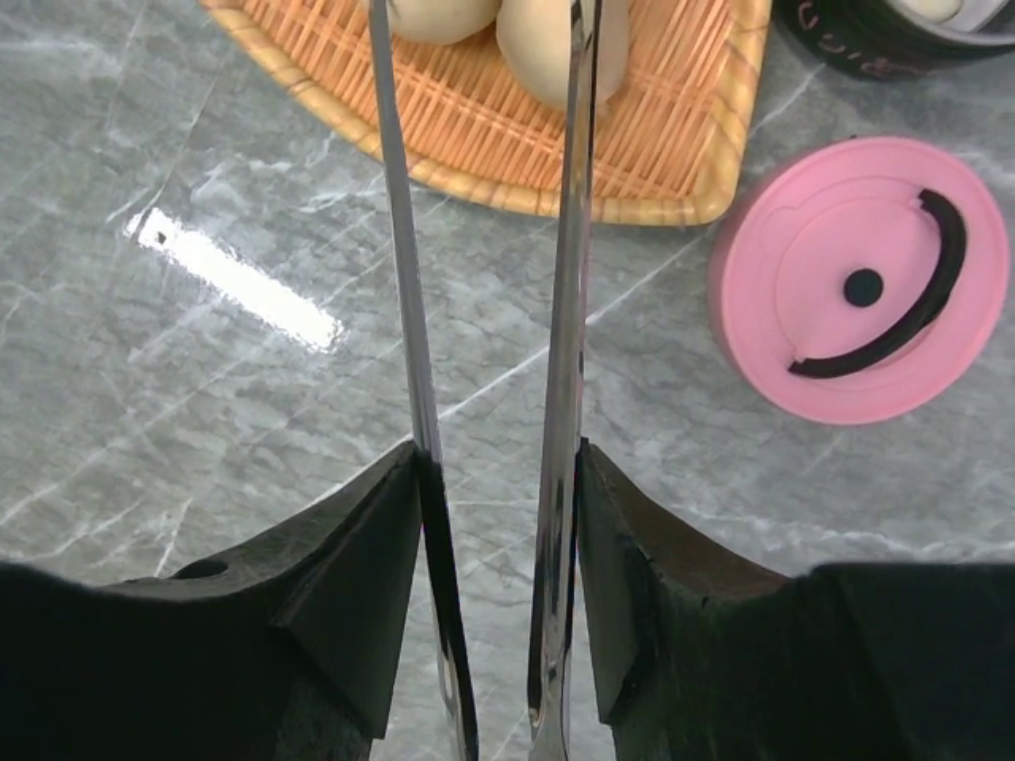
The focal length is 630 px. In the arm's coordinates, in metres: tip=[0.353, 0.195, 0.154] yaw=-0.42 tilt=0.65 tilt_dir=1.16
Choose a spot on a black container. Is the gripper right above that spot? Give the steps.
Black container: pixel (868, 38)
Going straight down, the gripper lands at: (513, 347)
Gap right in the image ≈ 0.125 m
Gap up in the image ≈ 0.118 m
Image right, in the arm's axes = (cos(yaw), sin(yaw)) = (cos(-0.42), sin(-0.42)) = (0.913, -0.408)
Image up, in the arm's axes = (-sin(yaw), cos(yaw)) = (0.408, 0.913)
Move = gap right * image right + gap up * image up = 0.125 * (0.913, -0.408) + 0.118 * (0.408, 0.913) = (0.162, 0.057) m
Goal = tip + move = (0.353, 0.195) + (0.162, 0.057) = (0.515, 0.252) m
Distance to move = sqrt(0.162^2 + 0.057^2) = 0.172 m
Lined up (within 0.02 m)? 0.172 >= 0.02, so no
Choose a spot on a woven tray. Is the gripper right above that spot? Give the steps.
Woven tray: pixel (484, 143)
Going straight down, the gripper lands at: (513, 347)
Gap right in the image ≈ -0.011 m
Gap up in the image ≈ 0.087 m
Image right, in the arm's axes = (cos(yaw), sin(yaw)) = (cos(-0.42), sin(-0.42)) = (0.913, -0.408)
Image up, in the arm's axes = (-sin(yaw), cos(yaw)) = (0.408, 0.913)
Move = gap right * image right + gap up * image up = -0.011 * (0.913, -0.408) + 0.087 * (0.408, 0.913) = (0.025, 0.084) m
Goal = tip + move = (0.353, 0.195) + (0.025, 0.084) = (0.378, 0.279) m
Distance to move = sqrt(0.025^2 + 0.084^2) = 0.088 m
Lined up (within 0.02 m)? 0.088 >= 0.02, so no
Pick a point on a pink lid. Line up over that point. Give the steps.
Pink lid: pixel (861, 265)
Going straight down, the gripper lands at: (513, 347)
Gap right in the image ≈ 0.147 m
Gap up in the image ≈ 0.038 m
Image right, in the arm's axes = (cos(yaw), sin(yaw)) = (cos(-0.42), sin(-0.42)) = (0.913, -0.408)
Image up, in the arm's axes = (-sin(yaw), cos(yaw)) = (0.408, 0.913)
Move = gap right * image right + gap up * image up = 0.147 * (0.913, -0.408) + 0.038 * (0.408, 0.913) = (0.150, -0.025) m
Goal = tip + move = (0.353, 0.195) + (0.150, -0.025) = (0.503, 0.170) m
Distance to move = sqrt(0.150^2 + (-0.025)^2) = 0.152 m
Already lined up (within 0.02 m)? 0.152 >= 0.02, so no
